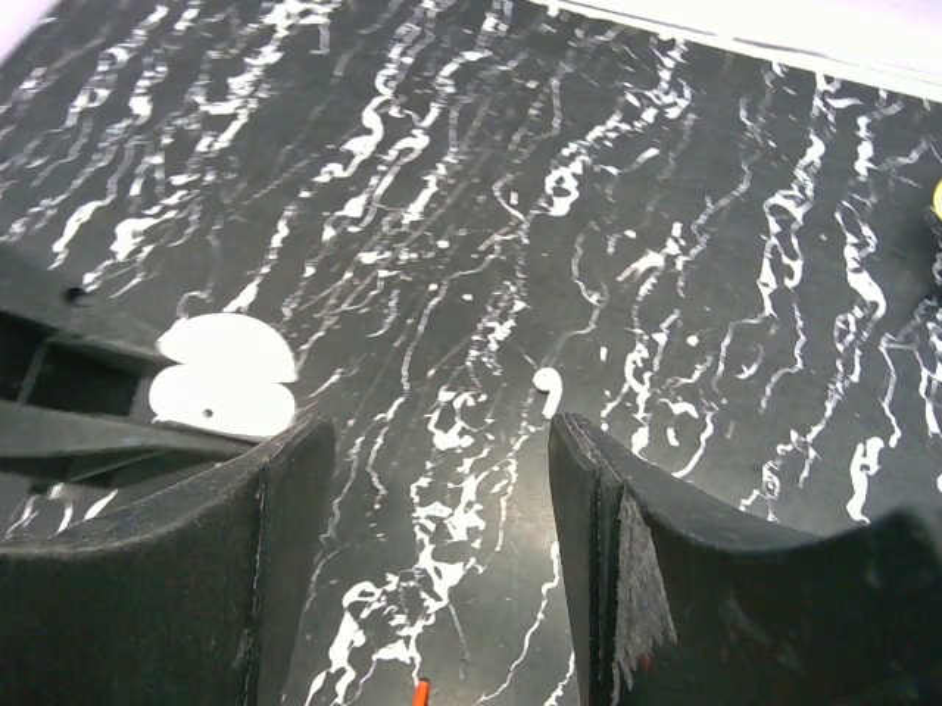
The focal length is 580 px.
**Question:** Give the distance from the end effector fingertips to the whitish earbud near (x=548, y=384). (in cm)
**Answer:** 23.7

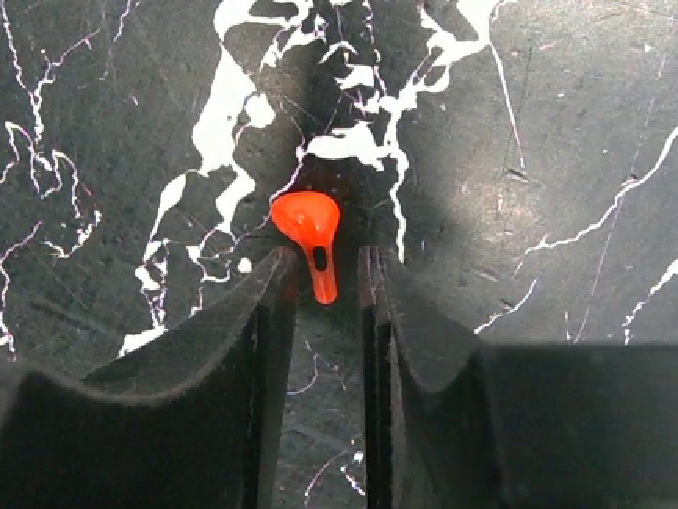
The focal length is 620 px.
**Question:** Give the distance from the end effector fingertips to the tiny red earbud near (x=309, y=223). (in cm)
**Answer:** 0.9

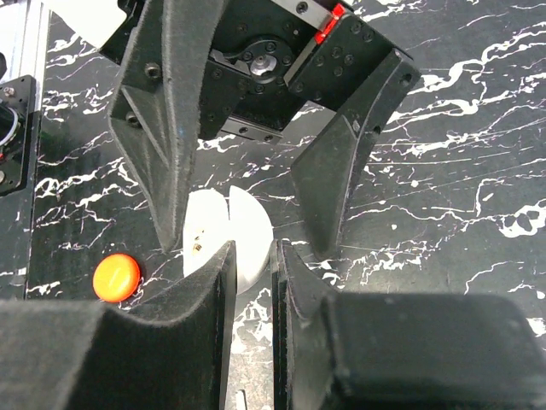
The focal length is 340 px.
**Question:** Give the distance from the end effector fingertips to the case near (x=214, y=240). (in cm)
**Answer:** 1.8

